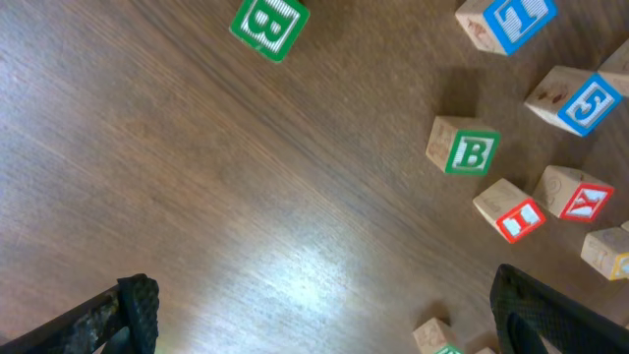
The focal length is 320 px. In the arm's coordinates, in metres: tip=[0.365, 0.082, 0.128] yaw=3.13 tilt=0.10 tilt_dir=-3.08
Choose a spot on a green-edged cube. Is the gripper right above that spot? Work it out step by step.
Green-edged cube: pixel (464, 142)
Spot straight below the gripper: (294, 140)
Gap right in the picture ≈ 0.104 m
Gap up in the picture ≈ 0.007 m
Picture right, in the arm's axes = (cos(yaw), sin(yaw)) = (cos(3.13), sin(3.13)) = (-1.000, 0.012)
Picture up, in the arm's axes = (-sin(yaw), cos(yaw)) = (-0.012, -1.000)
Move = gap right * picture right + gap up * picture up = 0.104 * (-1.000, 0.012) + 0.007 * (-0.012, -1.000) = (-0.104, -0.006) m
New position = tip + move = (0.365, 0.082) + (-0.104, -0.006) = (0.261, 0.076) m
Length of the move = sqrt((-0.104)^2 + (-0.006)^2) = 0.104 m
Lined up (within 0.02 m)? 0.104 >= 0.02, so no
